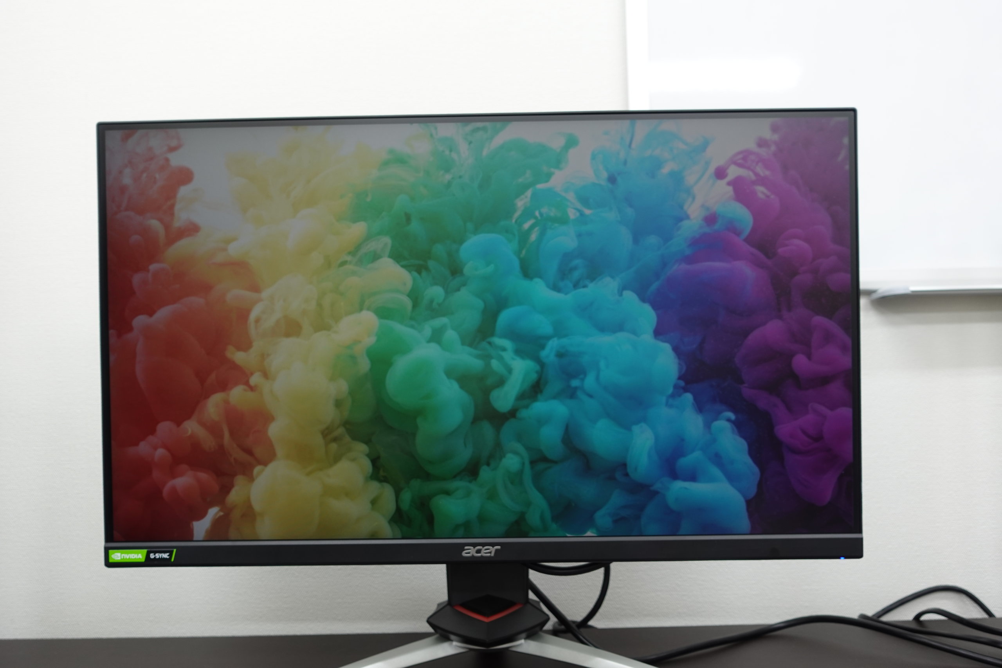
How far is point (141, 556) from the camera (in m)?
0.69
